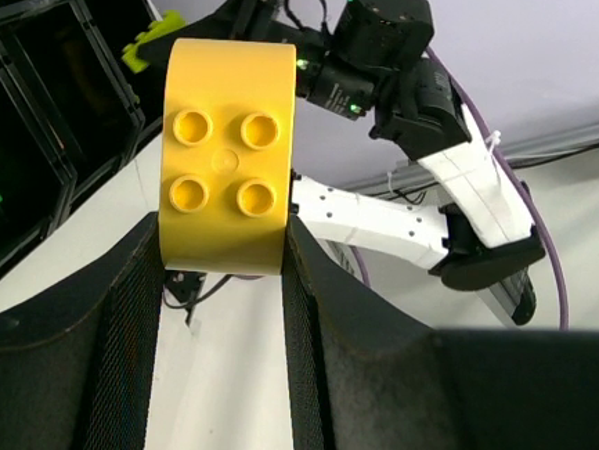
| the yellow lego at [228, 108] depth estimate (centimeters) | 13 |
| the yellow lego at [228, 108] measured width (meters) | 0.03 |
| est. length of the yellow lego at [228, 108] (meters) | 0.06 |
